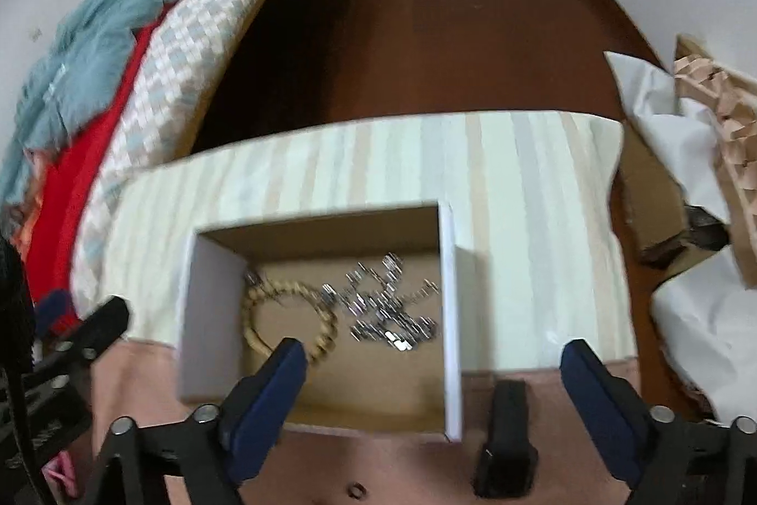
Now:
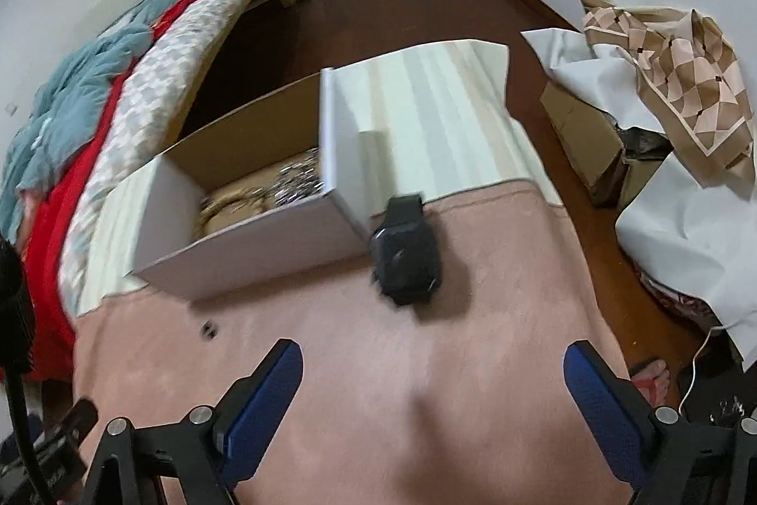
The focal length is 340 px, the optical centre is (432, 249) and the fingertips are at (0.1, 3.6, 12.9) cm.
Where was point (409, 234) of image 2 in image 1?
[516, 456]
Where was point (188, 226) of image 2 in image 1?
[235, 313]
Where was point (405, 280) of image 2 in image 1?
[502, 491]
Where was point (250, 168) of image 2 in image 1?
[311, 252]
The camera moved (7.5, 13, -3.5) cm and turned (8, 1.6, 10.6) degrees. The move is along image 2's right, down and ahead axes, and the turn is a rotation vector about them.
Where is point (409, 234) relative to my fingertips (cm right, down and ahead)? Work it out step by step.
Match in image 1: (516, 456)
Lens distortion: too large to triangulate
Estimated depth ≈ 16.8 cm
Right of the camera = (x - centre x) × depth / focal length = (409 - 432) × 16.8 / 340 = -1.1 cm
Down from the camera = (y - centre y) × depth / focal length = (234 - 249) × 16.8 / 340 = -0.7 cm
Offset = (right, down, depth) - fingertips = (-1.1, -0.7, 16.8) - (0.1, 3.6, 12.9) = (-1.2, -4.3, 3.9) cm
Between the fingers? no
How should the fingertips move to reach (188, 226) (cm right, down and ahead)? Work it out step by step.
Match in image 1: (235, 313)
Lens distortion: too large to triangulate
Estimated depth ≈ 25.1 cm
Right of the camera ≈ -22.2 cm
Down from the camera ≈ -2.0 cm
Offset = (right, down, depth) - fingertips = (-22.2, -2.0, 25.1) - (0.1, 3.6, 12.9) = (-22.3, -5.6, 12.2) cm
Between the fingers? no
